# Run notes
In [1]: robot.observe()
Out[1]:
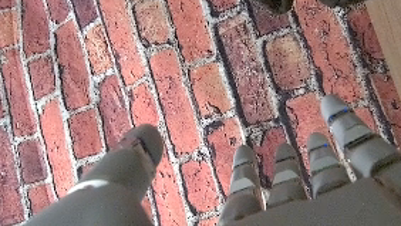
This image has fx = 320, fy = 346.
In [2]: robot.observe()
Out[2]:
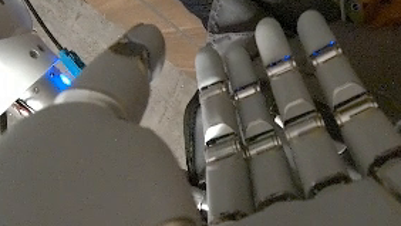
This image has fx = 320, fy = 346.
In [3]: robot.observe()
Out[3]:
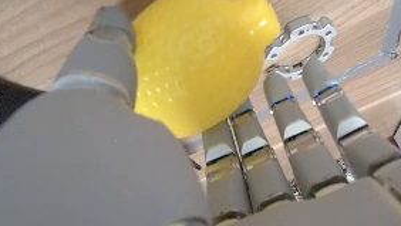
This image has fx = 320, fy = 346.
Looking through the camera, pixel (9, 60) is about 18.3 cm away.
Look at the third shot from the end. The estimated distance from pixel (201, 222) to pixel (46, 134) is 36.6 cm.
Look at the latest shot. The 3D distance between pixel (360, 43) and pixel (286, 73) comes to 7.1 cm.
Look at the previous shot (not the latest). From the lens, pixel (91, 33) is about 82.0 cm away.
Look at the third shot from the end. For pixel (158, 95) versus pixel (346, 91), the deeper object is pixel (158, 95).
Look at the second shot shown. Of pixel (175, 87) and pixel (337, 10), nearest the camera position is pixel (337, 10).
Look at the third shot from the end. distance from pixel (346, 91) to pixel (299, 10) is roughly 14.8 cm
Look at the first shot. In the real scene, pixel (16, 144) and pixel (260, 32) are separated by 54.1 cm, point to point.
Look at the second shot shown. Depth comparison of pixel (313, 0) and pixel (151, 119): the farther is pixel (151, 119).
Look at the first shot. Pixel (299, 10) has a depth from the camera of 52.1 cm.
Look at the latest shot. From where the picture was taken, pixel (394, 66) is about 30.5 cm away.
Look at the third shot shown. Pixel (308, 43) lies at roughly 23.8 cm from the camera.
